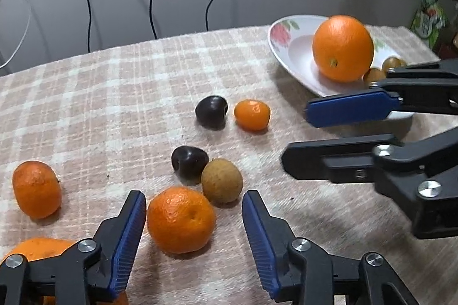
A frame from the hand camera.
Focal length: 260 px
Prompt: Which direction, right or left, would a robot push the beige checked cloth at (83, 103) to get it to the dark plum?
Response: right

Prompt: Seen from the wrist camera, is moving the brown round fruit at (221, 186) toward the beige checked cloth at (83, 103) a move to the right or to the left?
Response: left

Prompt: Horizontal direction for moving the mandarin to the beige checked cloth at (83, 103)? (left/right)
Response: left

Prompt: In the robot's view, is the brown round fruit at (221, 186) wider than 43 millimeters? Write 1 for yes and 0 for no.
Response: 0

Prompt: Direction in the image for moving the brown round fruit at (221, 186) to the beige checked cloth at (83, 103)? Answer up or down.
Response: up

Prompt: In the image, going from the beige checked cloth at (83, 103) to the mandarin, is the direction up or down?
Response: down

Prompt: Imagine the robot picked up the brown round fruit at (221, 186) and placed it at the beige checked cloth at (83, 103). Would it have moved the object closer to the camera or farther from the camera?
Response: farther

